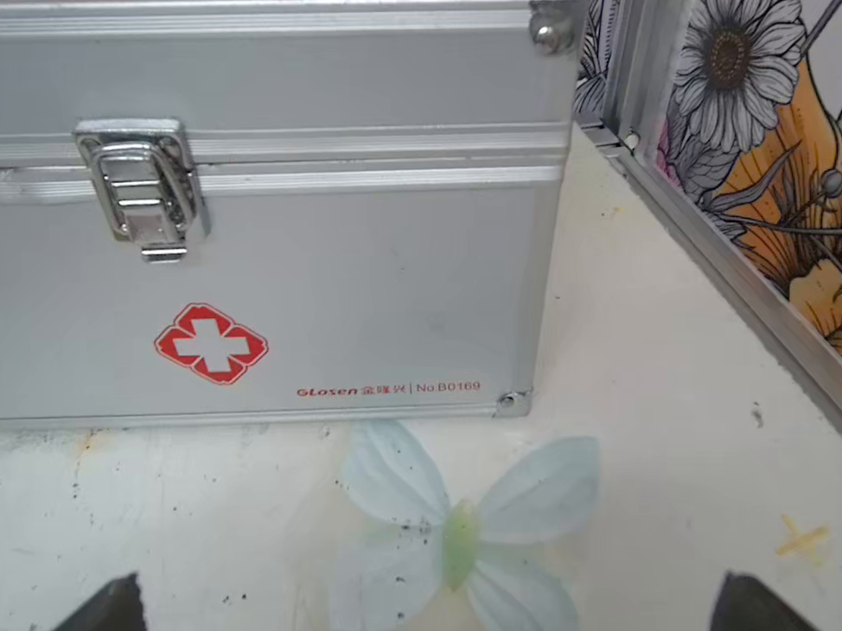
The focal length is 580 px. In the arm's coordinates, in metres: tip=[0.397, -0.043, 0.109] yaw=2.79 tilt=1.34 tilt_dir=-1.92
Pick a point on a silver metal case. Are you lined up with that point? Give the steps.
Silver metal case: pixel (154, 162)
Where the gripper would land if lowered straight down: below the picture
Offset right in the picture ≈ -0.075 m
Offset up in the picture ≈ 0.106 m
Picture right, in the arm's axes = (cos(yaw), sin(yaw)) = (cos(2.79), sin(2.79)) = (-0.939, 0.344)
Picture up, in the arm's axes = (-sin(yaw), cos(yaw)) = (-0.344, -0.939)
Move = offset right × picture right + offset up × picture up = -0.075 × (-0.939, 0.344) + 0.106 × (-0.344, -0.939) = (0.034, -0.125) m
Target = tip + move = (0.397, -0.043) + (0.034, -0.125) = (0.431, -0.168) m
Length of the move = √(0.034² + (-0.125)²) = 0.130 m
Lined up (within 0.02 m)? 0.130 ≥ 0.02, so no
